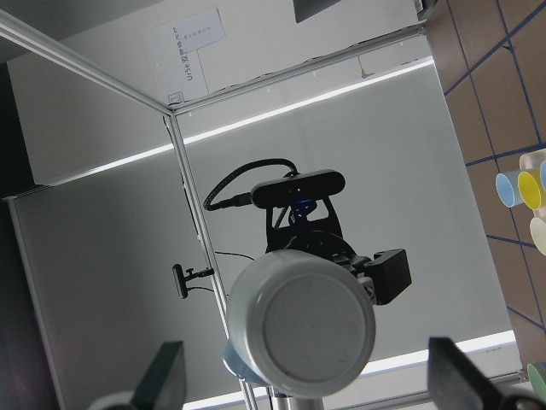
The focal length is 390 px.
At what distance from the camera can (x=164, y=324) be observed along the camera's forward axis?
2.503 m

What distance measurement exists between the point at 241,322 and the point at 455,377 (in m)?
0.107

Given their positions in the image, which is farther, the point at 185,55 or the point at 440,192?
the point at 185,55

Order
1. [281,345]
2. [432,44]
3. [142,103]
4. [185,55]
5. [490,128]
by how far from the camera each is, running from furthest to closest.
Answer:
[185,55] > [432,44] > [142,103] > [490,128] > [281,345]

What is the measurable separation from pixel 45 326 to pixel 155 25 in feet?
7.048

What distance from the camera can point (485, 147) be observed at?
1.125 metres

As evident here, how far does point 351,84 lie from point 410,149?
0.487 metres

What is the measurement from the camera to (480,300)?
211.6cm

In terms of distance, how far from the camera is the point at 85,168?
8.528ft

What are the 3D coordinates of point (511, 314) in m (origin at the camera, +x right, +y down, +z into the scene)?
(0.781, 0.376, 1.314)

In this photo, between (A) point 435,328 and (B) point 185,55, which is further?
(B) point 185,55

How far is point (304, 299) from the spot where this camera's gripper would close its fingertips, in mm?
44

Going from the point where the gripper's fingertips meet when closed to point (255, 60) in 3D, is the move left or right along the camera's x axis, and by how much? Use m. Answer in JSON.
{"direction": "left", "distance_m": 0.149}

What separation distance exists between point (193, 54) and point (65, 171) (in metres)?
1.155

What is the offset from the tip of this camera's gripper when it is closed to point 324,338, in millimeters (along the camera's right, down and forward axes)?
(14, 11, 47)

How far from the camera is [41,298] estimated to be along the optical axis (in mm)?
2676

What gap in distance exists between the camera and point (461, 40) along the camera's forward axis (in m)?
1.079

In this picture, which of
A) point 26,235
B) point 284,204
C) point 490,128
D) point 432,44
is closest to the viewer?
point 284,204

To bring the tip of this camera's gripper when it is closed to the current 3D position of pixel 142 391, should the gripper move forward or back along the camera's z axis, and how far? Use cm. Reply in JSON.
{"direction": "back", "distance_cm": 4.9}

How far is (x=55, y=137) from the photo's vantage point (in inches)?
104.12

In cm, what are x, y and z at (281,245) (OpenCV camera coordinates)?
(0.4, 4.0, 36.8)

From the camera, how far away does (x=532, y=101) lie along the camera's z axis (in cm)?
81.8

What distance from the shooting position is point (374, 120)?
2.182 meters

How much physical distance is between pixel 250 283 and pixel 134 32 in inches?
110.37

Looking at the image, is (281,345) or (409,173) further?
(409,173)

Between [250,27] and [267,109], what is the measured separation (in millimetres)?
563

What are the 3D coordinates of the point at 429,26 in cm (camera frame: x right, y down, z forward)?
(49.7, -57.9, 129.1)
